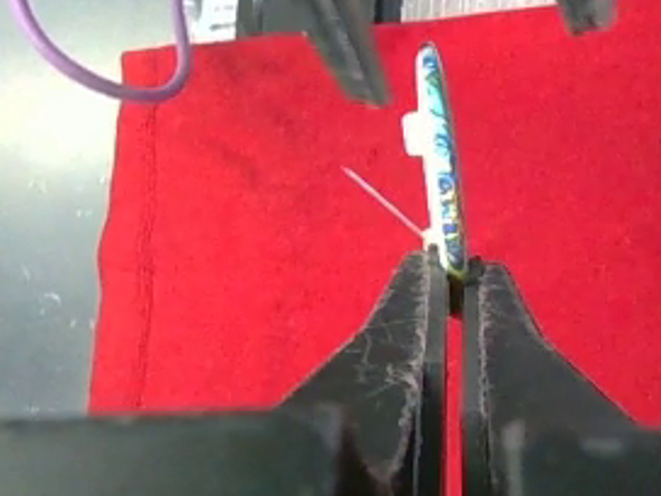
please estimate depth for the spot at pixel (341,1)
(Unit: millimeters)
Roughly 137mm from the viewpoint.
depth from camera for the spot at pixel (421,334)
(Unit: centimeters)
Somewhere near 11cm.
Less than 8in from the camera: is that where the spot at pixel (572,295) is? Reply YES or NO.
NO
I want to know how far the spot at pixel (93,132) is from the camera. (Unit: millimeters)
Looks like 584mm.
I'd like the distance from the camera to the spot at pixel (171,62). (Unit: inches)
22in.
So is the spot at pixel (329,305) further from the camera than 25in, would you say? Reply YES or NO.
NO
